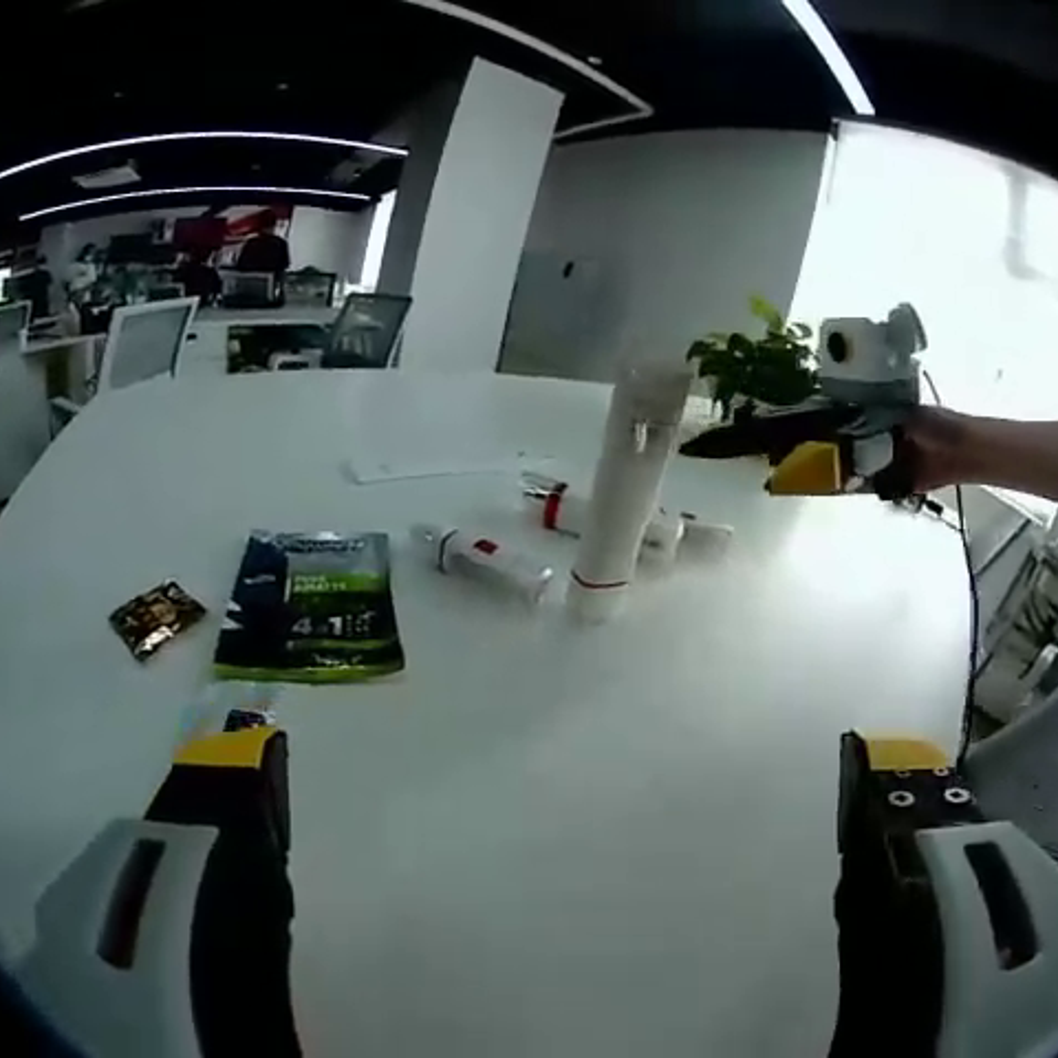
Viewing this photo on a small screen that starts at the top and scrolls down, which of the potted plant or the green booklet comes into view first?
the potted plant

If the arm is centered on the tall white tube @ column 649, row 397 and needs to be centered on the green booklet, does it move left or right in the camera view?
left

If the screen darkens row by row starting at the bottom, which of the potted plant or the green booklet goes dark first?
the green booklet

Which vertical line of a 3x3 composition grid lies farther from the green booklet: right or left?
right

Suppose we store range-from-camera for the potted plant and the smaller white bottle @ column 472, row 556. Which gets the maximum of the two ranges, the potted plant or the smaller white bottle @ column 472, row 556?
the potted plant

From the camera's view, would pushing the tall white tube on its left side make it slide toward the smaller white bottle @ column 472, row 556?
no

